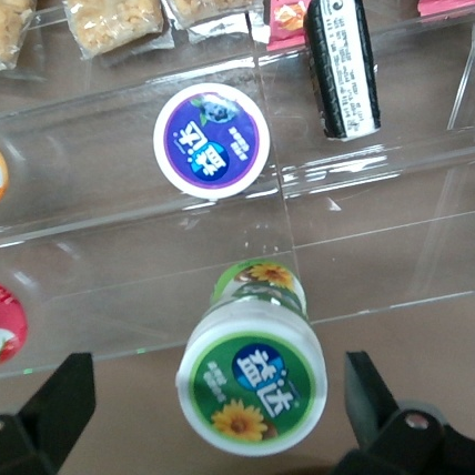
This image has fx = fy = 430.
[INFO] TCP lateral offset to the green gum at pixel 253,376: Right: 0.01 m.
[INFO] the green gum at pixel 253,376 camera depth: 0.15 m.
